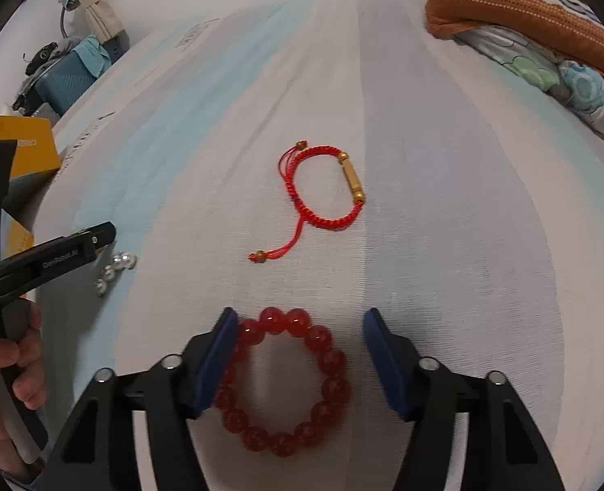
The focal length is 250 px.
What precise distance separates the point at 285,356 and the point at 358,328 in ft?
0.125

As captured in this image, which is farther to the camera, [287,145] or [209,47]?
[209,47]

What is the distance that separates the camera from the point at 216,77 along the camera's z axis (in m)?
0.310

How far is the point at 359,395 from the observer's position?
9.9 centimetres

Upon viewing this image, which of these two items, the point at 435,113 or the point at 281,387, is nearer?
the point at 281,387

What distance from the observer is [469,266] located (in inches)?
4.79

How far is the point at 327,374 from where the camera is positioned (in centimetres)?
10.4

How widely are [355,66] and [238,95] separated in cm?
16.7

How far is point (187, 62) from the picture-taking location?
1.336 ft

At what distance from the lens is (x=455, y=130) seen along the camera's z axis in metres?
0.185

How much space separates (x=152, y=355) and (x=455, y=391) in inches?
5.87

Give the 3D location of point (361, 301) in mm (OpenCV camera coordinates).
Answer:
(30, 28, 121)

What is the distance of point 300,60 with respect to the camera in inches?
12.00

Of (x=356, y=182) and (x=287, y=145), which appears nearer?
(x=356, y=182)

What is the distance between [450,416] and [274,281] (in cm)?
10.4

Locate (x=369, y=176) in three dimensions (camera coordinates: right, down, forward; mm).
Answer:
(46, -47, 161)

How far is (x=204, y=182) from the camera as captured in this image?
0.178 m

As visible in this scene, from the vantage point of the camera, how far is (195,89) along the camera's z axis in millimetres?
297

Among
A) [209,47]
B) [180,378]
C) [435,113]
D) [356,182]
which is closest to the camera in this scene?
[180,378]

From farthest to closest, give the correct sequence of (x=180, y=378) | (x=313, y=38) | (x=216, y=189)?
(x=313, y=38) → (x=216, y=189) → (x=180, y=378)

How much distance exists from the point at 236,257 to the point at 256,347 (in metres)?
0.052

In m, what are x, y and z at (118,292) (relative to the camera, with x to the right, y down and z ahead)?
(-0.129, 0.032, 0.139)

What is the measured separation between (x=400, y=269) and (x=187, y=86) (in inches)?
16.11
